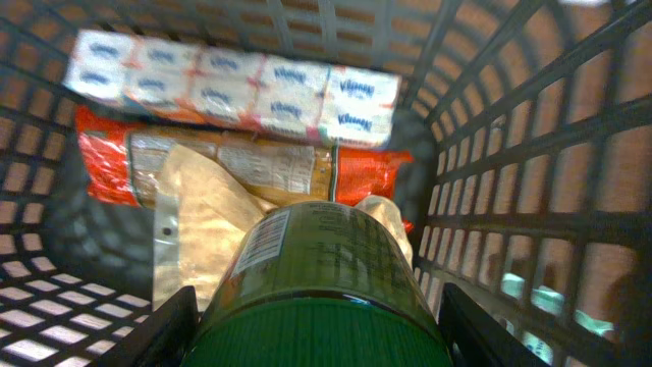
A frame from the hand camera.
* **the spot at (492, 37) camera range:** 18 cm
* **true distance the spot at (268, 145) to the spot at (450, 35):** 16 cm
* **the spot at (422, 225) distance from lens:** 29 cm
